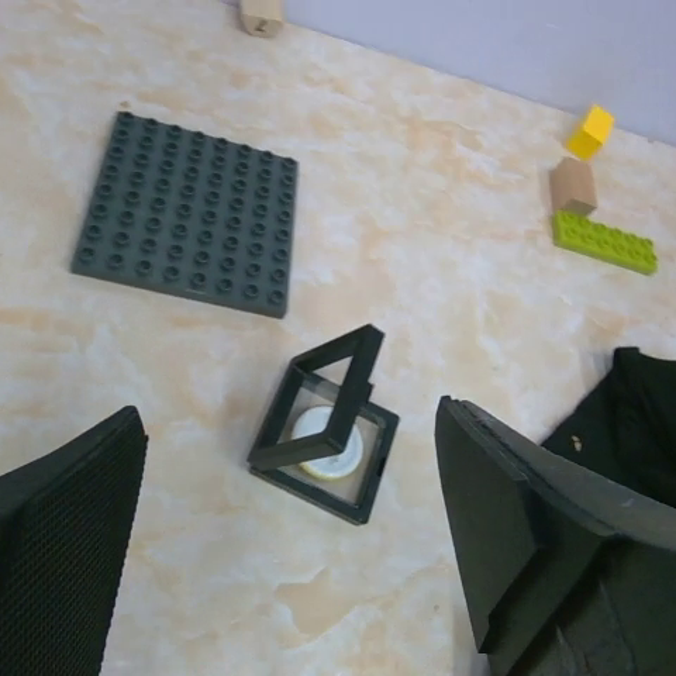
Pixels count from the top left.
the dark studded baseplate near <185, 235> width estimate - 12 cm
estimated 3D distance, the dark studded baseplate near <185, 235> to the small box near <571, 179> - 33 cm
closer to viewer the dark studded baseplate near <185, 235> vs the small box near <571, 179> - the dark studded baseplate
